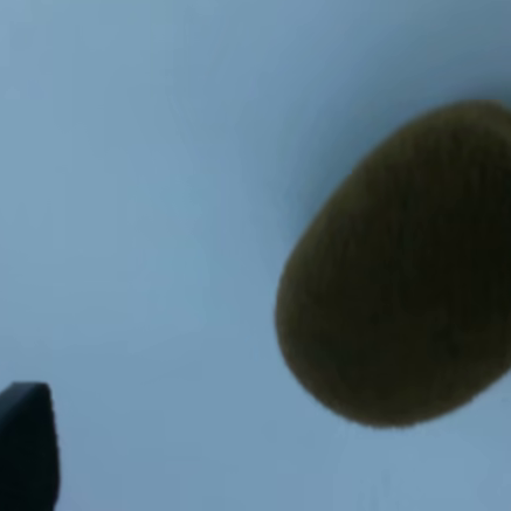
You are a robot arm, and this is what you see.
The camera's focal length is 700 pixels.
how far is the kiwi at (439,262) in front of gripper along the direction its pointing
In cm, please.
Close to 2.9 cm.
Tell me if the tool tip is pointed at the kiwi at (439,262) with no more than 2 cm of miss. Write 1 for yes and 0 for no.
0
